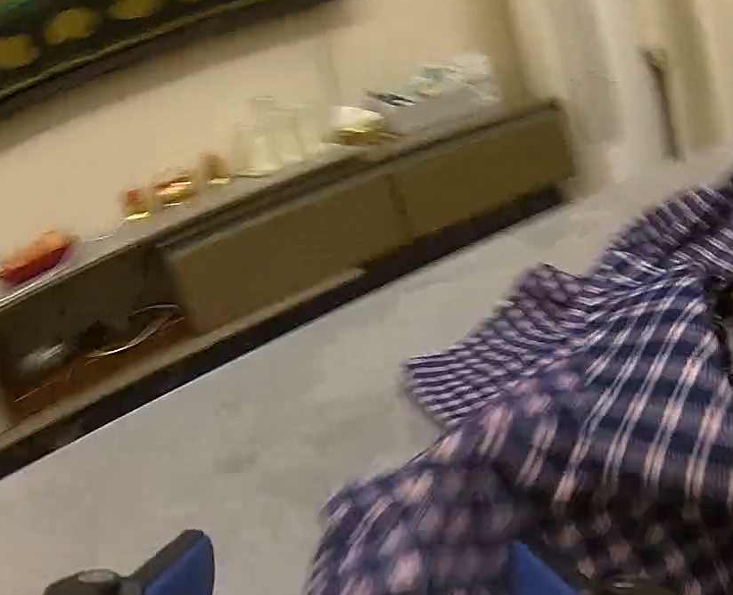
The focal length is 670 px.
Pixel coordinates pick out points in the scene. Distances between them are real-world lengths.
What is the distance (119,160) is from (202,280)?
496 millimetres

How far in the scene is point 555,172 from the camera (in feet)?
6.088

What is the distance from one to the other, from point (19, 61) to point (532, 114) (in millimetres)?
1377

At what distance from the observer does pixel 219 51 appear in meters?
1.766

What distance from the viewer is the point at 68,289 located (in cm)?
158.2

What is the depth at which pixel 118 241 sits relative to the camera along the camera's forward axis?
4.975 ft

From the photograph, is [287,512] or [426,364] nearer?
[287,512]

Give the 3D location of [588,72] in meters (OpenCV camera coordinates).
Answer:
(0.651, -0.686, 1.831)

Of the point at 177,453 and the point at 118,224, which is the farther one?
the point at 118,224

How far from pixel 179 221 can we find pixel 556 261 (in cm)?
114.8

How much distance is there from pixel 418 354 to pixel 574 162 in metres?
1.692

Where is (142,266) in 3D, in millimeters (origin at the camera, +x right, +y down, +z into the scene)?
(-565, -88, 1622)

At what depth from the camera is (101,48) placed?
5.051 ft

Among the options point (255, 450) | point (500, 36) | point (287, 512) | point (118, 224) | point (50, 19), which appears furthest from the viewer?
point (500, 36)

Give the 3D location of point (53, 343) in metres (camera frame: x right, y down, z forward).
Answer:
(-0.804, 0.098, 1.575)

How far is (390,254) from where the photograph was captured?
1709 mm

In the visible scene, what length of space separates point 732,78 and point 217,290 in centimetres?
159.6

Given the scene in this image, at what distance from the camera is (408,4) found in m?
1.958

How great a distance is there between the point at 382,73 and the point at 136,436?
1.734 meters

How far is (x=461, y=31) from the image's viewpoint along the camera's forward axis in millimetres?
2055

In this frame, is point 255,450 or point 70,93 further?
point 70,93

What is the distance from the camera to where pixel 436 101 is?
1.909m

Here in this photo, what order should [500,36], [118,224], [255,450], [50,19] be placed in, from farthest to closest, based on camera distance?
[500,36] > [118,224] > [50,19] > [255,450]
